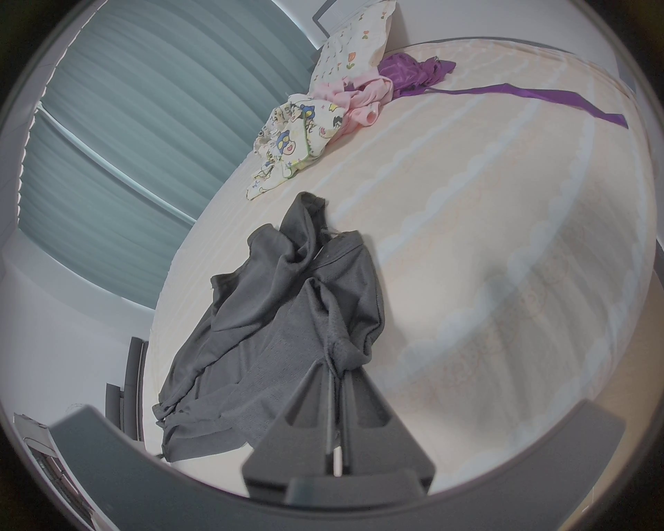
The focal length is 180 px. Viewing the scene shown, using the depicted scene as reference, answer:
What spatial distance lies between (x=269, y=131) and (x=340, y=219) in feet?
1.255

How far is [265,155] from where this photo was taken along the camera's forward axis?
36.2 cm

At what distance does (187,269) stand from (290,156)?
59.3 centimetres

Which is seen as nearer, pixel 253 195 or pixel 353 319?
pixel 353 319

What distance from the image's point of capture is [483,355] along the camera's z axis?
7.1 centimetres

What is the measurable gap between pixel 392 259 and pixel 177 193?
182.2cm

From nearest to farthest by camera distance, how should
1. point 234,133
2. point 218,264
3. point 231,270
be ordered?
point 231,270, point 218,264, point 234,133

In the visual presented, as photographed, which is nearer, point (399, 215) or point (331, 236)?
point (399, 215)

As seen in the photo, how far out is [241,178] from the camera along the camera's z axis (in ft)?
2.225

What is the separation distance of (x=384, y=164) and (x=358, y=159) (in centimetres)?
4.9

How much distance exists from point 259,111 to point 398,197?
1580mm

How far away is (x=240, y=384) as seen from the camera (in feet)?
0.441

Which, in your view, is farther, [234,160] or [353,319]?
[234,160]

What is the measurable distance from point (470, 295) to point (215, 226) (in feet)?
2.228

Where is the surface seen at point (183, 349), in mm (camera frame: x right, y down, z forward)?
(-277, 156, 255)

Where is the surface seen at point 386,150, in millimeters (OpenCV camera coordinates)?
(67, -141, 192)

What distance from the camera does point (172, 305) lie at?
0.533 meters

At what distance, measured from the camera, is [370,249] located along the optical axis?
0.145m

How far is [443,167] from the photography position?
0.446ft

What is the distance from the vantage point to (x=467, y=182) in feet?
0.381

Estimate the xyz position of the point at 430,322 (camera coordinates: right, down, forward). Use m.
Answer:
(0.058, 0.033, 0.095)

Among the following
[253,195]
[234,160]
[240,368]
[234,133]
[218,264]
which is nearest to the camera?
[240,368]

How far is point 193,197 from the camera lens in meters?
1.263
